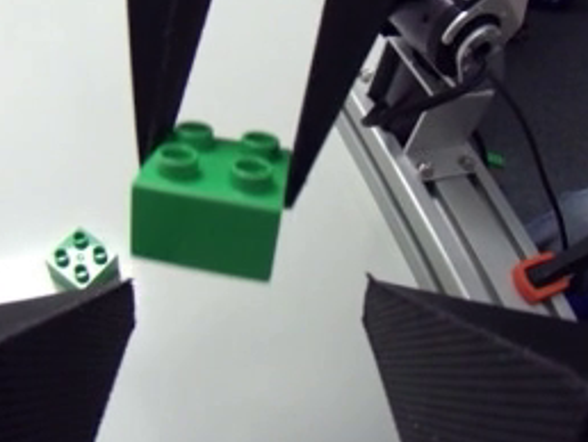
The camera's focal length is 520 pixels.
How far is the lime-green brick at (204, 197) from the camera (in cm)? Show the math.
Physical span ≈ 3.2 cm
Edge pixels: (133, 186), (281, 209)
Apparent span = √((281 - 133)² + (209 - 186)²) = 150 px
Depth = focal length · physical span / apparent span = 520 · 3.2 / 150 = 11.1 cm
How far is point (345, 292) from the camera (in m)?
0.316
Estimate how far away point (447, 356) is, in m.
0.080
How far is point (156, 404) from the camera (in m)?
0.252
